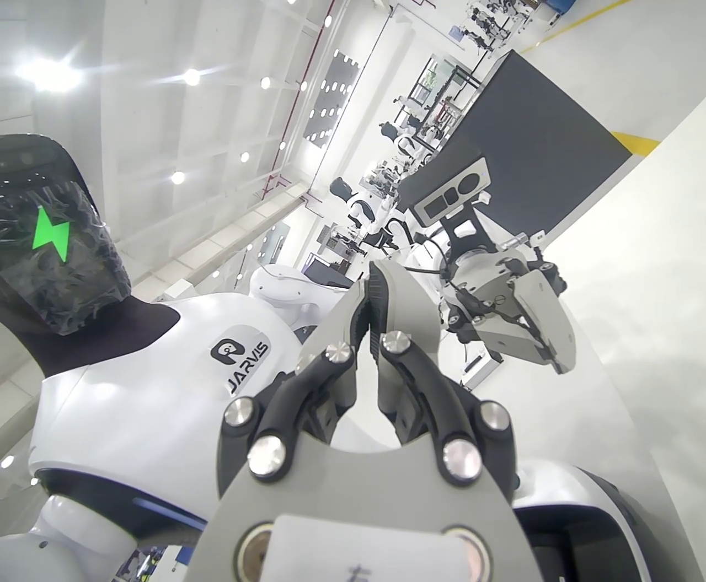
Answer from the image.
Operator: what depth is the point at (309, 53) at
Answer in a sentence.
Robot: The point at (309, 53) is at a depth of 5.42 meters.
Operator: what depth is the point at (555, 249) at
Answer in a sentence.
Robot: The point at (555, 249) is at a depth of 0.62 meters.
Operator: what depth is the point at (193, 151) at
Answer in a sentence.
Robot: The point at (193, 151) is at a depth of 4.20 meters.
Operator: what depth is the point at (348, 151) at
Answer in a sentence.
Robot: The point at (348, 151) is at a depth of 6.45 meters.
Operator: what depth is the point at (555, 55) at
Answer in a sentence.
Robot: The point at (555, 55) is at a depth of 3.30 meters.
